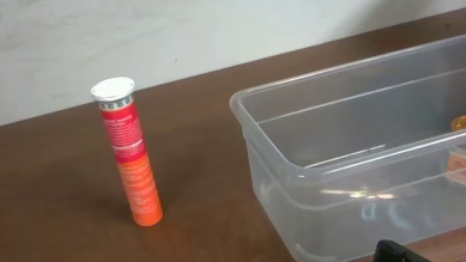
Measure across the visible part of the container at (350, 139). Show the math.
Physical span ≈ 16.1 cm
Opposite edges: (395, 52), (441, 231)
Span in the image = √((441 - 395)² + (231 - 52)²) = 185 px
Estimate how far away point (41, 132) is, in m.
0.567
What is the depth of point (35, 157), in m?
0.507
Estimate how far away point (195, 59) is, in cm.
64.5
